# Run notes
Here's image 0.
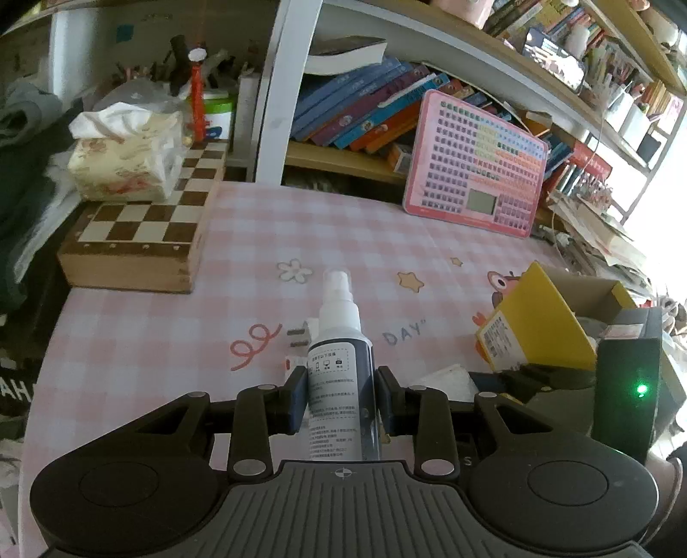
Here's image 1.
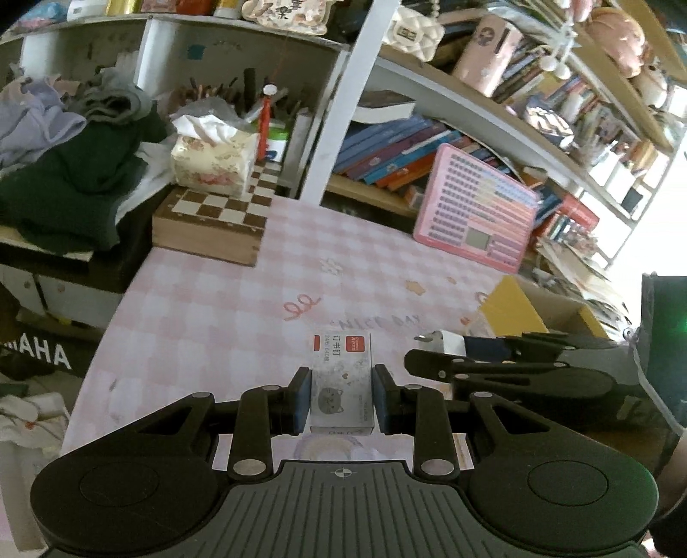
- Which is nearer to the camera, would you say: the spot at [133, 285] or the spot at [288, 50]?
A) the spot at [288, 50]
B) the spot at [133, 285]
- B
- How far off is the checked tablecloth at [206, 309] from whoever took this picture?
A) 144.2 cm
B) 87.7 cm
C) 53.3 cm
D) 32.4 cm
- D
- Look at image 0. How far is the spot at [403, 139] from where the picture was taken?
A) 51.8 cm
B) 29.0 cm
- A
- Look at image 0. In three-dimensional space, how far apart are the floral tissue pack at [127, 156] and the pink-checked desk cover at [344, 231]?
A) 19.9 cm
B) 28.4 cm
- B
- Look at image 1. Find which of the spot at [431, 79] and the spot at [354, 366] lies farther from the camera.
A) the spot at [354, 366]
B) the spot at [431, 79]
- B
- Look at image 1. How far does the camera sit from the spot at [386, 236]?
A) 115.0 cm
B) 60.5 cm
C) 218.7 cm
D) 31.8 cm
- B
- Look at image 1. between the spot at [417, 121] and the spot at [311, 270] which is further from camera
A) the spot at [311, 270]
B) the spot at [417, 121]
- B
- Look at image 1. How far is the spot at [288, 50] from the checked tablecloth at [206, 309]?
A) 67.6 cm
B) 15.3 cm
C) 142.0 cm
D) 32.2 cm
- A
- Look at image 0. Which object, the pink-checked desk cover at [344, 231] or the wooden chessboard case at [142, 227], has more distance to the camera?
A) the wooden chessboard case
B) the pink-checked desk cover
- B
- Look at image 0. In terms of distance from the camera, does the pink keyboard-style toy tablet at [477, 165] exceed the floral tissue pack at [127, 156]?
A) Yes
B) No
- A
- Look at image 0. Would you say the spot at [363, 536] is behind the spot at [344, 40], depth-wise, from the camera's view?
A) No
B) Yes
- A
